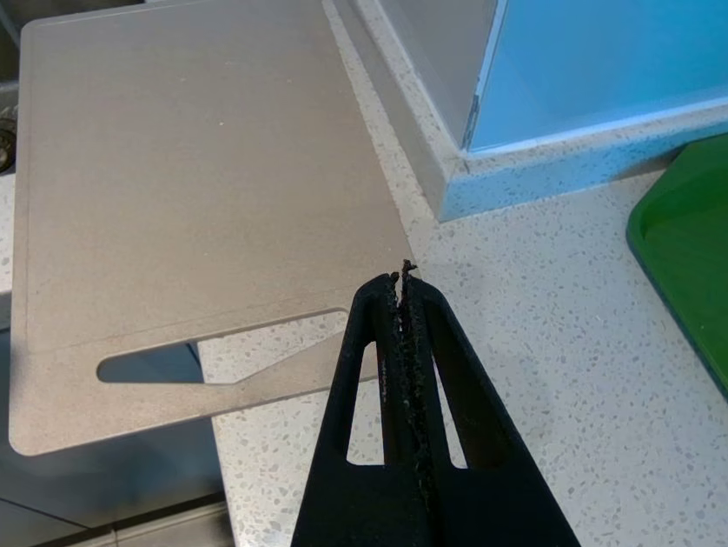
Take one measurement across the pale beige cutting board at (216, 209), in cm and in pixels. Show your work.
Physical size ≈ 25.1 cm
Edge pixels: (15, 241), (386, 183)
Size in pixels = √((386 − 15)² + (241 − 183)²) = 376 px
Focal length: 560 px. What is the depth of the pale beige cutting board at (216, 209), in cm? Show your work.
Distance from the camera = focal length × physical size / size in pixels = 560 × 25.1 / 376 = 37.4 cm
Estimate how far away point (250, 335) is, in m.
0.336
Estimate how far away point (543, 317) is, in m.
0.342
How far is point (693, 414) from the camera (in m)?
0.312
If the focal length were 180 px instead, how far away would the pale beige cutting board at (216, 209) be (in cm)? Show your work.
Distance from the camera = focal length × physical size / size in pixels = 180 × 25.1 / 376 = 12.0 cm
